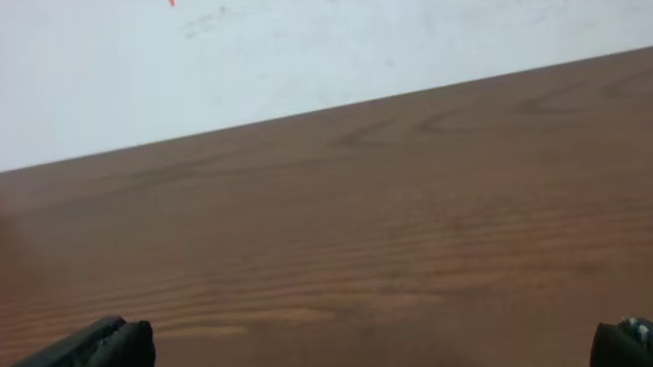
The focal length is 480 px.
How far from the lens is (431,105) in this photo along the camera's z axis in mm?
554

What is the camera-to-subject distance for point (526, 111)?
0.492 meters

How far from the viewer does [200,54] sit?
58.7 cm

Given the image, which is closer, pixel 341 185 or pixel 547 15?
pixel 341 185

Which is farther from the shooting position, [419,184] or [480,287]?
[419,184]

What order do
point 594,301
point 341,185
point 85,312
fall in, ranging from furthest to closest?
point 341,185, point 85,312, point 594,301

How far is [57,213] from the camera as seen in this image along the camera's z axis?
21.64 inches

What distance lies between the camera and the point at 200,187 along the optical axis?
20.63 inches

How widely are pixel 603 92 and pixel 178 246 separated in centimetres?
45.6

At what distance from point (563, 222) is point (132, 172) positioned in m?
0.480

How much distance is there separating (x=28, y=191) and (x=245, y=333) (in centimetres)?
42.5

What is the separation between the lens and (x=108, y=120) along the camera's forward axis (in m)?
0.640

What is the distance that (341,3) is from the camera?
54.8cm

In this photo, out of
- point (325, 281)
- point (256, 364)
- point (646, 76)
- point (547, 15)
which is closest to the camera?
point (256, 364)

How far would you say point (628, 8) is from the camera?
0.532m

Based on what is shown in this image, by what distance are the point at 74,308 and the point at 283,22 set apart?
1.180 ft

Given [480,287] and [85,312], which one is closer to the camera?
[480,287]

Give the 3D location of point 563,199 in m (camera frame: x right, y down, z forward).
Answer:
(0.188, 0.012, 0.363)

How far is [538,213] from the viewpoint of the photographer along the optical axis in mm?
356

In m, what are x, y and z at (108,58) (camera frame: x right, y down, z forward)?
(-0.256, -0.149, 0.596)

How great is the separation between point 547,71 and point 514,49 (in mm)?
48

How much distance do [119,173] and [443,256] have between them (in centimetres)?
42.3

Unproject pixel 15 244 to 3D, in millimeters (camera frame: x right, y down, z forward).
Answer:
(-310, 61, 515)
